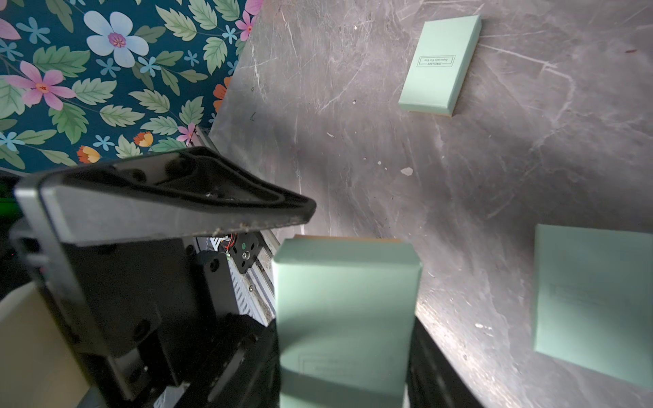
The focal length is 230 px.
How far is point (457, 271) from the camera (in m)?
0.209
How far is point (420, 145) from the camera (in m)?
0.245
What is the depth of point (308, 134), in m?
0.350
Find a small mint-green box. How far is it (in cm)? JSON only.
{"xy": [450, 37], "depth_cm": 21.2}
